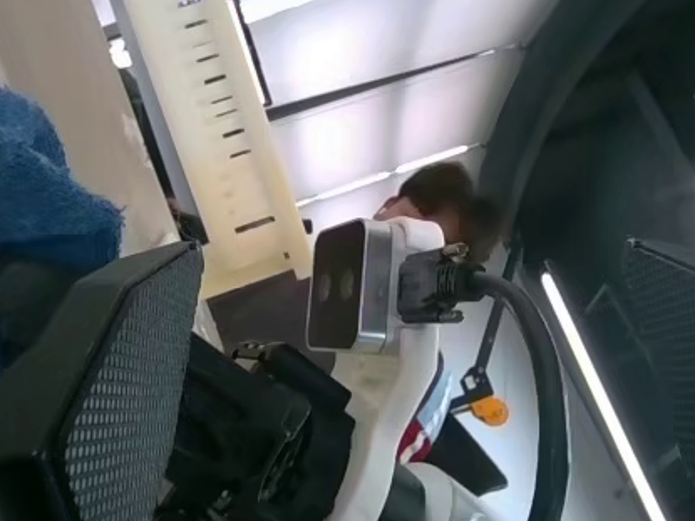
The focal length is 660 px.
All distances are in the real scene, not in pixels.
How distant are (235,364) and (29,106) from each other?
0.078 meters

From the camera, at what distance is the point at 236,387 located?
6.16 inches

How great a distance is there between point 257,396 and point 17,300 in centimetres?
5.6

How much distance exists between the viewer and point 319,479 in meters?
0.159

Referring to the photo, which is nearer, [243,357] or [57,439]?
[57,439]

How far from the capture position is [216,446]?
15.4cm

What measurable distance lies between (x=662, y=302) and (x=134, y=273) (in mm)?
70

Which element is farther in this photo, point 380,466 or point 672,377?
point 380,466

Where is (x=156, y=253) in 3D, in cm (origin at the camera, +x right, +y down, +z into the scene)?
(-2.7, -0.1, 9.4)

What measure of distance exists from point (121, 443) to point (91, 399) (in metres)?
0.010

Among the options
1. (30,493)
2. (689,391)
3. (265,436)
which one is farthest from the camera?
(265,436)

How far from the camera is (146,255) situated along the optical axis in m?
0.093

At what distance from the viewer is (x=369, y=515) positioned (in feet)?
0.521

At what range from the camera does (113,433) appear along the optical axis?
2.77 inches

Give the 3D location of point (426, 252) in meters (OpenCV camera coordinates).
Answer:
(0.022, -0.003, 0.186)

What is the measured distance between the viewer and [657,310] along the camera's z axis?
92 millimetres

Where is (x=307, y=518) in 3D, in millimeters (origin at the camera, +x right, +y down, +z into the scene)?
(-9, 60, 159)

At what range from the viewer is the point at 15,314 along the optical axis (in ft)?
0.418

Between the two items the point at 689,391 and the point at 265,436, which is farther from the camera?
the point at 265,436

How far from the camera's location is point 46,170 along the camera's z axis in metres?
0.125

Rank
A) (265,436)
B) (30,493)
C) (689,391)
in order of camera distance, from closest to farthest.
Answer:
(30,493) < (689,391) < (265,436)

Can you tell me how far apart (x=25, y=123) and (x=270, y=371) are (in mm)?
82
